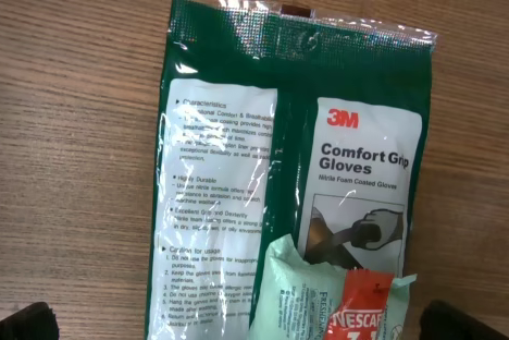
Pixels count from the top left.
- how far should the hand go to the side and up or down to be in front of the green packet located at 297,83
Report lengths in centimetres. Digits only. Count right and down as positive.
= (+2.8, -4.6)
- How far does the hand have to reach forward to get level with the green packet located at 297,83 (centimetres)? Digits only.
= 10.8
